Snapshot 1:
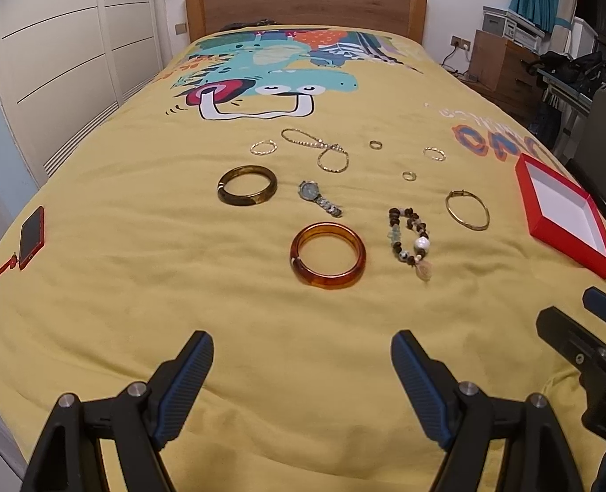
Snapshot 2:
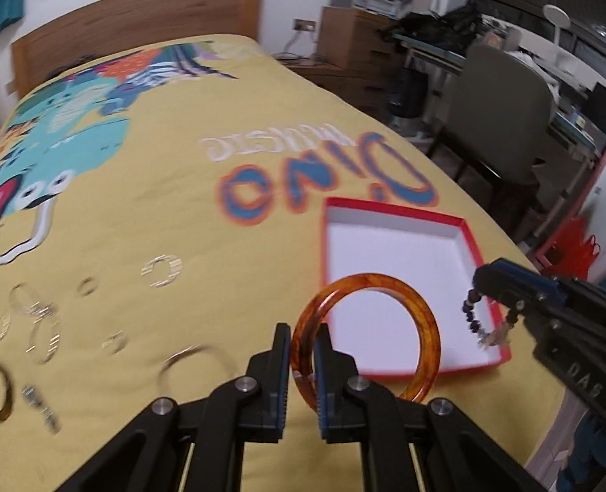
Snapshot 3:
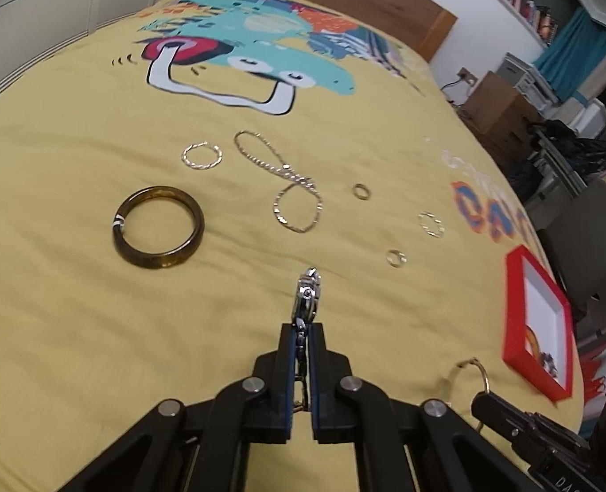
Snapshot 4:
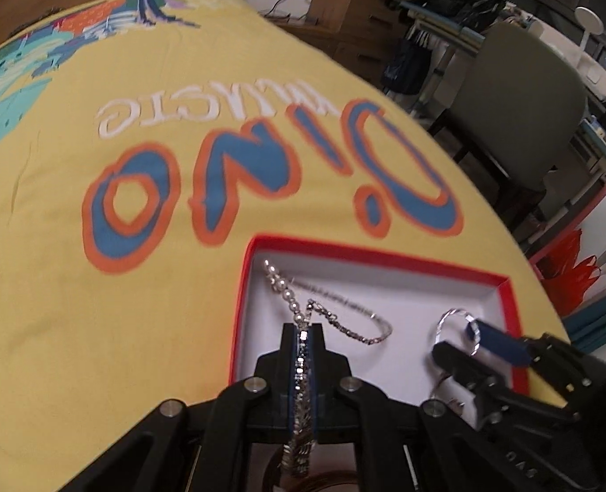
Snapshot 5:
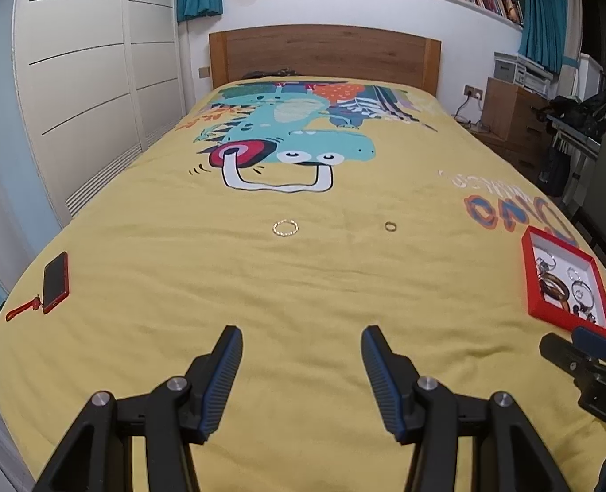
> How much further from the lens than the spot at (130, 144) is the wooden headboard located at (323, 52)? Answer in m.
0.286 m
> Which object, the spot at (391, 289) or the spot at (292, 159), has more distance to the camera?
The spot at (292, 159)
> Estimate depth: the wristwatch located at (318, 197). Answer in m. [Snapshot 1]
0.318 m
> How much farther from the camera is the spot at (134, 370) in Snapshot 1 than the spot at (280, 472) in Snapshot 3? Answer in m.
0.058 m
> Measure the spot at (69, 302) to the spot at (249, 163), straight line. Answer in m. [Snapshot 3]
0.203 m
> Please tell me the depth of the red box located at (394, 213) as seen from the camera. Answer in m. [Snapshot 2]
0.330 m
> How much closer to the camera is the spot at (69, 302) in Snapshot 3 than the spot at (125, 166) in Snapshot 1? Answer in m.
0.263 m
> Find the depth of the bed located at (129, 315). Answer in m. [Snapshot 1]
0.224 m
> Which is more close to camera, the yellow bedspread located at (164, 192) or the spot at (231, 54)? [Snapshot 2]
The yellow bedspread located at (164, 192)
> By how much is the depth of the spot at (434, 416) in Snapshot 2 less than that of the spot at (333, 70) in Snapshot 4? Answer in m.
0.365 m
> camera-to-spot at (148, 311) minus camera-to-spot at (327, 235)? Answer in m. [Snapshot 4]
-0.054 m
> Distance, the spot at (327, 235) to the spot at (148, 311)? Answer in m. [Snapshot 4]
0.126 m
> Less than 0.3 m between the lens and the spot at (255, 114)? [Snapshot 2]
No
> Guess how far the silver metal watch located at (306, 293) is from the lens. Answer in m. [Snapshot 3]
0.118 m
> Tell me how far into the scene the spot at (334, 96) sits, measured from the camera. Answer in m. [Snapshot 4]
0.332 m
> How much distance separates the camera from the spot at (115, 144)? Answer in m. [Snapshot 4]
0.193 m
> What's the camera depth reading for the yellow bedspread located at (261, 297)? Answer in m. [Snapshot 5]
0.334 m
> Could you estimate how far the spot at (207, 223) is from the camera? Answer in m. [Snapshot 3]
0.209 m
